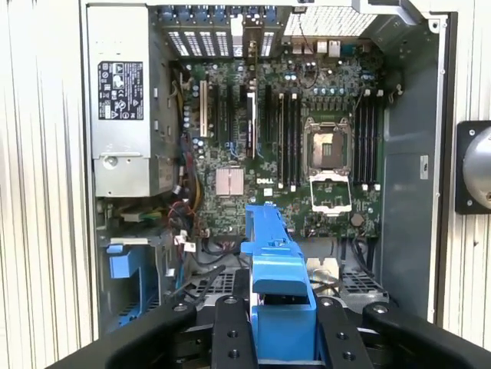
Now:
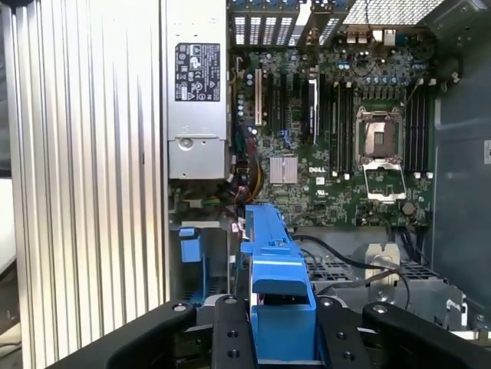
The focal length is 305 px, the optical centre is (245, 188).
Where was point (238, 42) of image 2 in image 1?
[182, 54]
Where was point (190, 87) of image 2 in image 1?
[114, 105]
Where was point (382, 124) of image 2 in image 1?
[330, 136]
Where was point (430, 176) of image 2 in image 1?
[378, 188]
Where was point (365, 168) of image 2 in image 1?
[312, 180]
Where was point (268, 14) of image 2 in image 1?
[200, 29]
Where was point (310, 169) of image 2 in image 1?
[258, 180]
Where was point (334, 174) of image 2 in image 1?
[280, 186]
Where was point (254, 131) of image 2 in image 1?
[200, 143]
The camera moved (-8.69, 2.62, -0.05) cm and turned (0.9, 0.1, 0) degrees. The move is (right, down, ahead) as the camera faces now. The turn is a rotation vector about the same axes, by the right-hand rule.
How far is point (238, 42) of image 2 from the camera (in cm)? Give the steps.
In image 1: (182, 54)
Lens distortion: small
Without the rotation = (182, 54) rotated by (-0.9, -0.1, 0) degrees = (182, 60)
Shift in x = 182 - 238 = -56 px
Pixels from centre = 182 - 245 = -63 px
Depth = (focal length * move right - pixels from centre * move ahead) / shift = (305 * (-8.69) - (-63) * (-0.05)) / (-56) = (-2650.45 - 3.15) / (-56) = -2653.6 / (-56) = 47.4 cm
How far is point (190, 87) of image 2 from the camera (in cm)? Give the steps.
In image 1: (114, 105)
Lens distortion: small
Without the rotation = (114, 105) rotated by (-0.9, -0.1, 0) degrees = (114, 110)
Shift in x = 114 - 190 = -76 px
Pixels from centre = 114 - 245 = -131 px
Depth = (focal length * move right - pixels from centre * move ahead) / shift = (305 * (-8.69) - (-131) * (-0.05)) / (-76) = (-2650.45 - 6.55) / (-76) = -2657 / (-76) = 35.0 cm
